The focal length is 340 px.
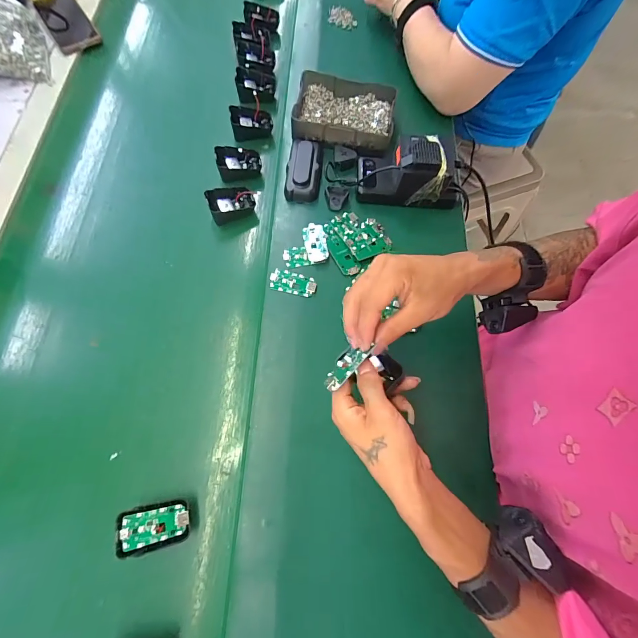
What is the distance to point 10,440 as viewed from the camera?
0.434 metres

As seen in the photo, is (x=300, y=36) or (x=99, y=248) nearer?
(x=99, y=248)

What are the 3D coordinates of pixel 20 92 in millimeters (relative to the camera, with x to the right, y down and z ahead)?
(-532, -404, 599)

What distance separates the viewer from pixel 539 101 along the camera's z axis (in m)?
0.636

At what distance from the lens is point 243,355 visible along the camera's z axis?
0.443m

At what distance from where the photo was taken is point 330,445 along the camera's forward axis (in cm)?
41.5

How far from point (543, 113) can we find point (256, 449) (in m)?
0.806

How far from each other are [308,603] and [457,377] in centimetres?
29.8

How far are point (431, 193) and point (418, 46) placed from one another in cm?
28.6

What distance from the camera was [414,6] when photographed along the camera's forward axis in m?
0.576

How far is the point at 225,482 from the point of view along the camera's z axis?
0.390 meters

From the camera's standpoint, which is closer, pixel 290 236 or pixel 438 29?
pixel 290 236

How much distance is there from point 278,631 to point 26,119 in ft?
2.740

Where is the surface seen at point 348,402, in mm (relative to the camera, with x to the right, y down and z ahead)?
(28, 79, 319)

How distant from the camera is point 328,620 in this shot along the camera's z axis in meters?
0.337

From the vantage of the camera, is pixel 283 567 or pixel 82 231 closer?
pixel 283 567

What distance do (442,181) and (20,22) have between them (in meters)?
0.774

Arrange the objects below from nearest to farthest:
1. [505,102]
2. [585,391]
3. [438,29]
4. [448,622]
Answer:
[585,391], [448,622], [438,29], [505,102]

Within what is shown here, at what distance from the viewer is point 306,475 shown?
0.400 metres

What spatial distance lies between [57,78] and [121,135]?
173mm

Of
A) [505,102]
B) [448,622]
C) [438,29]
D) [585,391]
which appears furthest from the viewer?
[505,102]

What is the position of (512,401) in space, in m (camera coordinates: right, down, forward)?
(0.208, 0.089, 0.361)

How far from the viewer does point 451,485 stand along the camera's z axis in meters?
0.392
